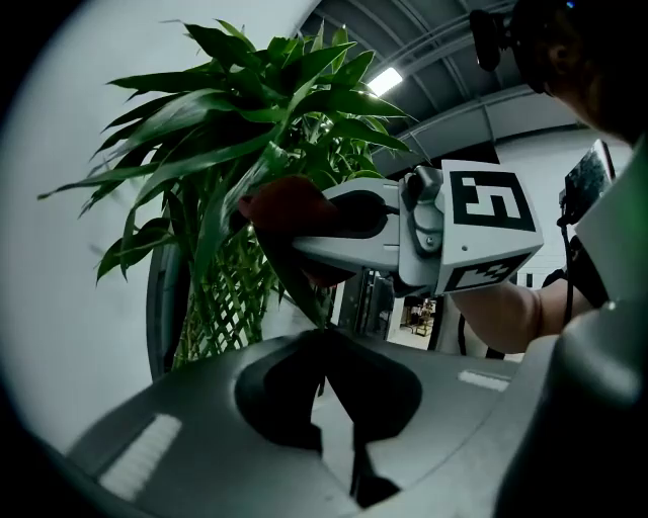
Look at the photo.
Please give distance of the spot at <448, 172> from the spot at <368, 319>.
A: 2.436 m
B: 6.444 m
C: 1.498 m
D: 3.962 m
A: 2.436 m

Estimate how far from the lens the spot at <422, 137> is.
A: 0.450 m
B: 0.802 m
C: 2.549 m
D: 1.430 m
D: 1.430 m

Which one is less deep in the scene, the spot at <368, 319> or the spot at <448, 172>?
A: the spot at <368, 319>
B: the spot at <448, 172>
B: the spot at <448, 172>

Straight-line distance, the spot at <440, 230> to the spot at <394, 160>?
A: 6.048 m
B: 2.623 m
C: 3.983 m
B: 2.623 m

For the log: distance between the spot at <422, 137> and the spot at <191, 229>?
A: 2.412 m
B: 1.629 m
A: 2.412 m

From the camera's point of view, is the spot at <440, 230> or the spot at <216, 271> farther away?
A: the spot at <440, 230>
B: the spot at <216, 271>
B: the spot at <216, 271>

